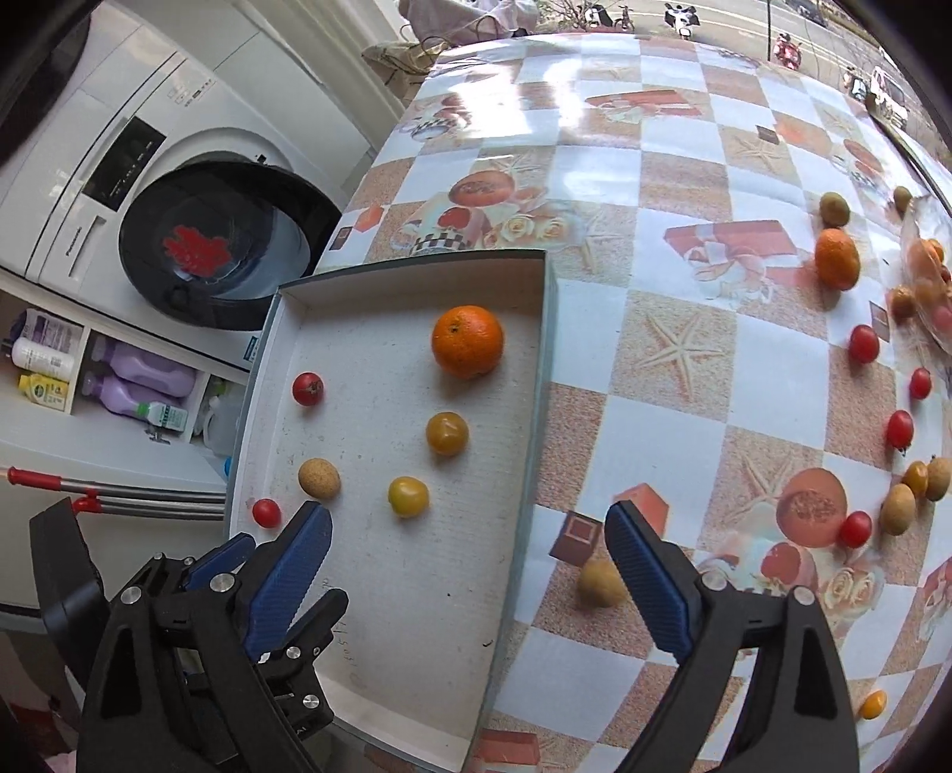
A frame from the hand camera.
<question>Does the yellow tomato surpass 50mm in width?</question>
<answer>Nope.</answer>
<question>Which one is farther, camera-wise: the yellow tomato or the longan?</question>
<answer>yellow tomato</answer>
